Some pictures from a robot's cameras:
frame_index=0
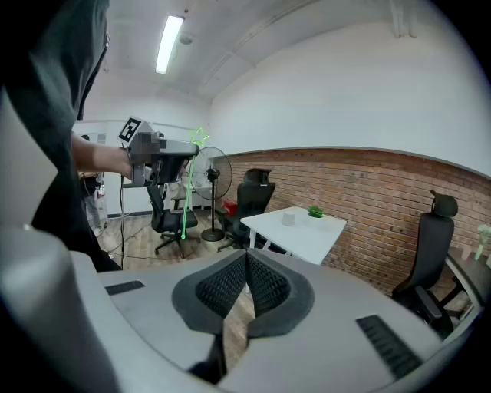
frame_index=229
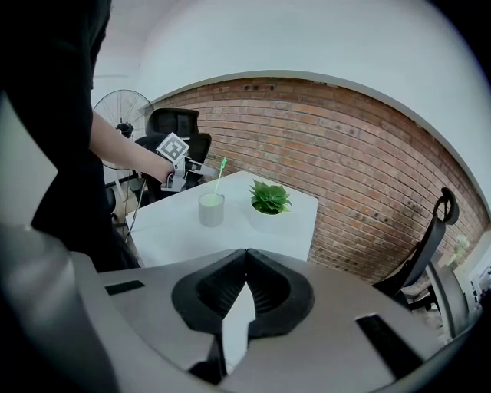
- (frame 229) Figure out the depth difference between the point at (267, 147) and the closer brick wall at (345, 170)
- Approx. 20.7 cm
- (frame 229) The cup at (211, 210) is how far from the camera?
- Approx. 35.2 cm
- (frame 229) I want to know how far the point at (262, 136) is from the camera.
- Approx. 77.0 cm
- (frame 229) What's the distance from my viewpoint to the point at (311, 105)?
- Approx. 54.3 cm
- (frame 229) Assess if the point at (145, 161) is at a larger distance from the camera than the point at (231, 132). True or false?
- False
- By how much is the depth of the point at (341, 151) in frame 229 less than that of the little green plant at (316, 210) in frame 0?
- 19.4 cm
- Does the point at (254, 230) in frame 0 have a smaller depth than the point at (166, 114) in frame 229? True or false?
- False
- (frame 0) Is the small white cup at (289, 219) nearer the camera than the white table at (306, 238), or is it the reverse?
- The white table
